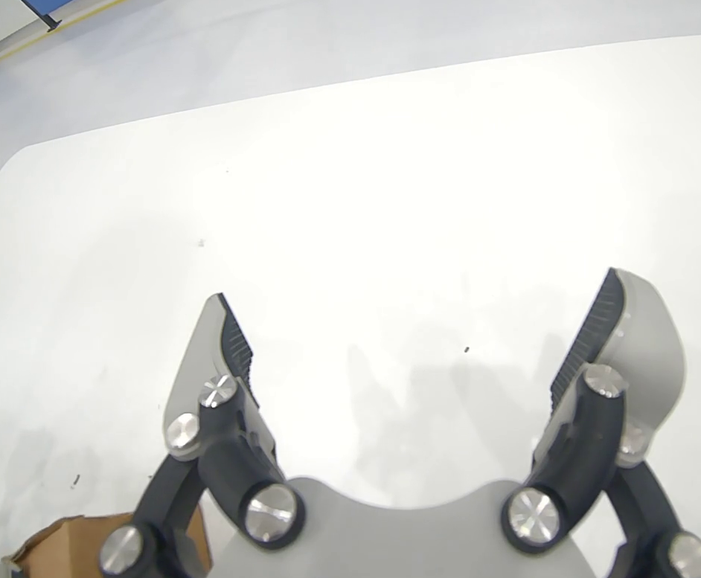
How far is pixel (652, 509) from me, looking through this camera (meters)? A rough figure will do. It's roughly 0.06 m from the lens.
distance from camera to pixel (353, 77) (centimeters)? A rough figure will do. It's 150 cm away.
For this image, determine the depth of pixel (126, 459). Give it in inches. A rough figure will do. Depth: 11 in.
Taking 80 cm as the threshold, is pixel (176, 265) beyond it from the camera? no
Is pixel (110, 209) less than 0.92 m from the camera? yes
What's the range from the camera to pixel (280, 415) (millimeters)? Close to 244 mm.
